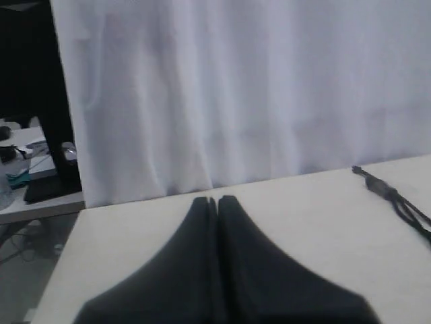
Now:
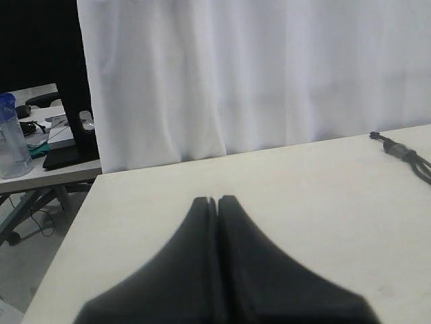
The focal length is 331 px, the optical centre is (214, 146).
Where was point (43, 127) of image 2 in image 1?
[23, 153]
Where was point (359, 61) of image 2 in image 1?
[342, 97]
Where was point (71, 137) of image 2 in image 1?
[53, 167]
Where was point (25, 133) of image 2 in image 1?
[5, 159]
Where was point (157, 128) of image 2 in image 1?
[142, 163]
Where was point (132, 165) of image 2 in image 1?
[116, 199]
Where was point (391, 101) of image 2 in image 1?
[372, 135]
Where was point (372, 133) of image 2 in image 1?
[354, 167]
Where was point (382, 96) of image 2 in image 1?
[364, 131]
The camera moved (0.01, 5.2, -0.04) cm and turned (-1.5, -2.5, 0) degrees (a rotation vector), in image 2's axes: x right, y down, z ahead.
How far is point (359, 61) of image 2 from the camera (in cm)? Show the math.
In image 1: (342, 97)
Lens distortion: small
Without the rotation = (342, 97) rotated by (1.5, 2.5, 0) degrees = (359, 87)
Disparity in y = 87 - 61 = 26 px
Pixels from centre = 87 - 146 = -59 px
Depth = (focal length * move down - pixels from centre * move ahead) / disparity = (331 * 5.2 - (-59) * (-0.04)) / 26 = (1721.2 - 2.36) / 26 = 1718.84 / 26 = 66.1 cm
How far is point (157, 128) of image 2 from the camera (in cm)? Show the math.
In image 1: (142, 163)
Lens distortion: small
Without the rotation = (142, 163) rotated by (1.5, 2.5, 0) degrees = (157, 154)
Disparity in y = 154 - 128 = 26 px
Pixels from centre = 154 - 146 = 8 px
Depth = (focal length * move down - pixels from centre * move ahead) / disparity = (331 * 5.2 - 8 * (-0.04)) / 26 = (1721.2 - (-0.32)) / 26 = 1721.52 / 26 = 66.2 cm
